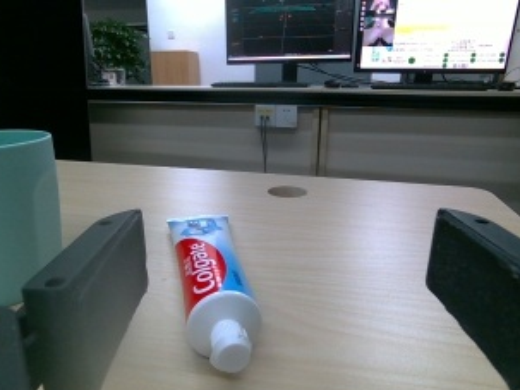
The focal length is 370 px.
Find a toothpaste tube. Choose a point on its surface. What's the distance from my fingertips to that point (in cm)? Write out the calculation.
Where the fingertips would meet: pixel (284, 227), depth ~ 11.2 cm
Toothpaste tube: pixel (222, 306), depth ~ 17.9 cm
Ahead = object depth - fingertip depth = 17.9 - 11.2 = 6.7 cm
Right of the fingertips ~ -2.5 cm
Down from the fingertips ~ 4.2 cm
Total distance = sqrt(ahead**2 + right**2 + down**2) = sqrt(6.7**2 + (-2.5)**2 + 4.2**2) = 8.3 cm
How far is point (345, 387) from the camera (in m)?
0.17
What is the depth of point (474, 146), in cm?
137.8
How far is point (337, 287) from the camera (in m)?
0.26
